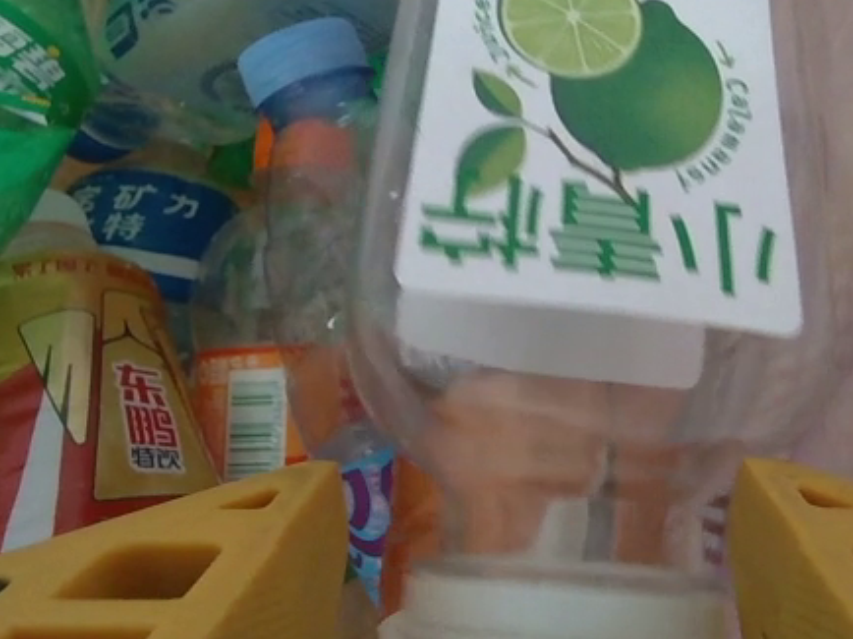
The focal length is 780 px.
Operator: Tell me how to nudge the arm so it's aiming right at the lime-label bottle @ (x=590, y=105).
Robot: 1 centimeter to the right, 4 centimeters up
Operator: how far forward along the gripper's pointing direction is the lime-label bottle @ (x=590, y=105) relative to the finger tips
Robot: 3 centimeters
